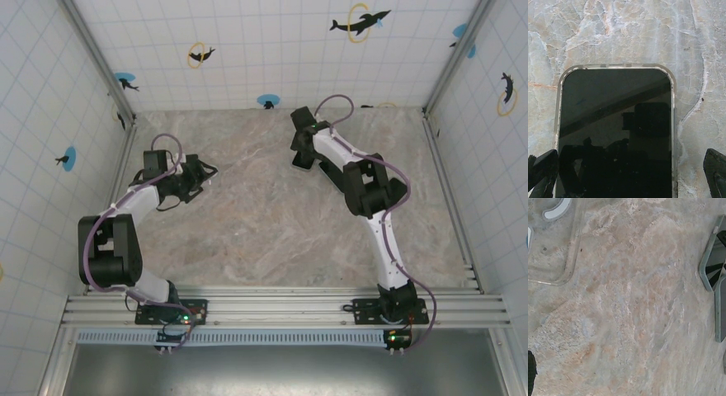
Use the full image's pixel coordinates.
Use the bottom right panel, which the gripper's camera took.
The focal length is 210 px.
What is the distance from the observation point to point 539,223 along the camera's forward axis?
156 millimetres

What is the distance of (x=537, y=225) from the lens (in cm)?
15.5

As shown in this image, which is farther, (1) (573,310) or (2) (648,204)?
(2) (648,204)

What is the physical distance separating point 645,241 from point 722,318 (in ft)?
0.982

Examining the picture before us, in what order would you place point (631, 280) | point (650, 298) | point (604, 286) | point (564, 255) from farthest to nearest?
point (650, 298), point (631, 280), point (604, 286), point (564, 255)

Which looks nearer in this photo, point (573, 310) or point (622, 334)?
point (573, 310)

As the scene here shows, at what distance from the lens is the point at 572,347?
0.192 metres

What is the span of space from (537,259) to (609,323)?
0.098 meters

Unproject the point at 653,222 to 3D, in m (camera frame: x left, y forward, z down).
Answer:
(-0.032, 0.257, -0.091)

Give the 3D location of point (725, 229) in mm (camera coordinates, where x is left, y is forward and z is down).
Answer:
(-203, 427, -140)

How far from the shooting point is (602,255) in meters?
0.205

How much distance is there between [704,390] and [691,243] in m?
0.319

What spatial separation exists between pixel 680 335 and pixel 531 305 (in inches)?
9.71

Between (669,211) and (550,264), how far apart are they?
18.4cm

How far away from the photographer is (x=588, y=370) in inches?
8.25

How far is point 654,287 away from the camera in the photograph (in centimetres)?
27.5

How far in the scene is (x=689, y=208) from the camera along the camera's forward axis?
318mm

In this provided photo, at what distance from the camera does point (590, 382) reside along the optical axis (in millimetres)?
213

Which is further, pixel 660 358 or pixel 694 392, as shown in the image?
pixel 694 392

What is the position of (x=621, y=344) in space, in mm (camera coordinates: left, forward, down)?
(6, 240, 53)

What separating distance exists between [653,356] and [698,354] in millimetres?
159

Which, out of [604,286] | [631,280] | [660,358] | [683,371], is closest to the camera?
[604,286]

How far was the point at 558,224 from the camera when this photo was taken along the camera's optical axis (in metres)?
0.167
